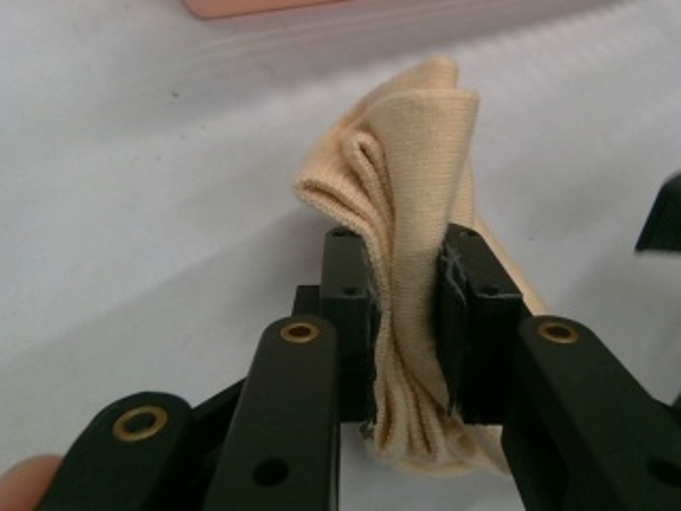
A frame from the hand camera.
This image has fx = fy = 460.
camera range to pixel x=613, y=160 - 192 mm.
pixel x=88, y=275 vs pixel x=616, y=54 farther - Pixel x=616, y=54.
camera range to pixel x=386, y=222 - 96 mm.
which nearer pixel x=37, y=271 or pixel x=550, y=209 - Pixel x=37, y=271.
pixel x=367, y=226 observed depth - 95 mm.
